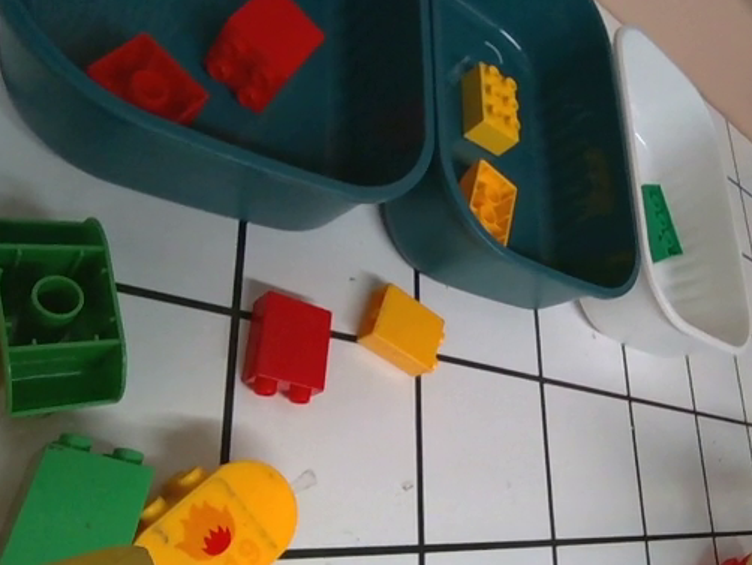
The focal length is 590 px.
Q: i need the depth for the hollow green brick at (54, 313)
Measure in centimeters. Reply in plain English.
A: In this image, the depth of the hollow green brick at (54, 313) is roughly 17.3 cm.
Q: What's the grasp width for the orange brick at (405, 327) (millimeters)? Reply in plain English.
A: To fit around the orange brick at (405, 327), the fingers should spread 43 mm.
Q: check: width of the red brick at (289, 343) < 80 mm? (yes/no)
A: Yes.
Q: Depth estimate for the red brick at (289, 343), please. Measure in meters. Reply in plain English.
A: The camera is separated from the red brick at (289, 343) by 0.251 m.
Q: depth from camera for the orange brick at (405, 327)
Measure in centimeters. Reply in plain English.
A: From the lens, the orange brick at (405, 327) is about 29.5 cm away.
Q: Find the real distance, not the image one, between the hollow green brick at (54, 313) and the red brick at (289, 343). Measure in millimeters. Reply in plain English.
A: The direct distance between the hollow green brick at (54, 313) and the red brick at (289, 343) works out to 93 mm.
